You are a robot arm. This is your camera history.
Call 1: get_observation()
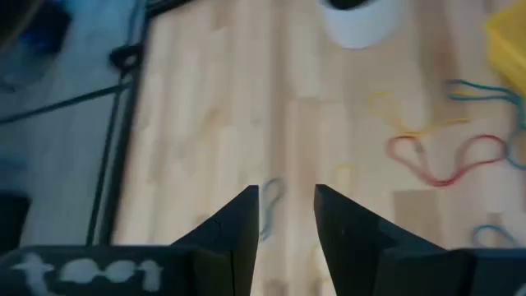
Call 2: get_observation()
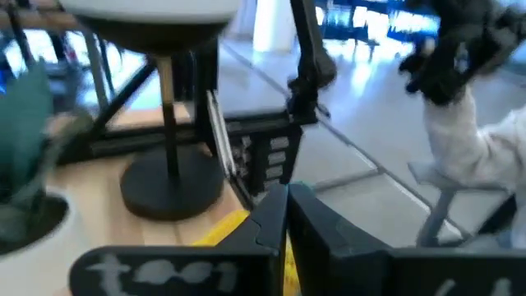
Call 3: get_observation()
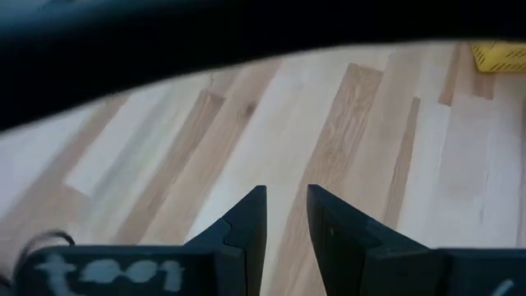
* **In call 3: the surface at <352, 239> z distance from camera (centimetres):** 7
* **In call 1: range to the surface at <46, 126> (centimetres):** 249
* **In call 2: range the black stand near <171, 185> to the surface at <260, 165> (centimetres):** 27
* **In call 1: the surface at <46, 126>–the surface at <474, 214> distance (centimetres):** 319
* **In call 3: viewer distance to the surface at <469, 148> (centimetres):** 30
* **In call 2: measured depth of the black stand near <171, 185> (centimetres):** 39
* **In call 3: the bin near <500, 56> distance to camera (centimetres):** 31
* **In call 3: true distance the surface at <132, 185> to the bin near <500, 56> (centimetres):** 46
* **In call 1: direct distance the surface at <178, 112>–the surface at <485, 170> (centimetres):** 48
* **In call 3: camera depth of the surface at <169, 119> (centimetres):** 35
